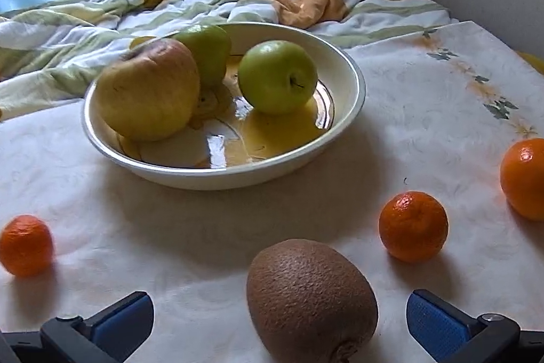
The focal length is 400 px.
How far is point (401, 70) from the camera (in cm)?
33.6
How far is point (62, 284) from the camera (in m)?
0.193
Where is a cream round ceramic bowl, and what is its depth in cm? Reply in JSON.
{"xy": [340, 76], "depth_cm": 28.2}
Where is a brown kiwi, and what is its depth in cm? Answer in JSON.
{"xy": [313, 307], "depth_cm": 14.9}
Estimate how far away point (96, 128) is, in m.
0.230
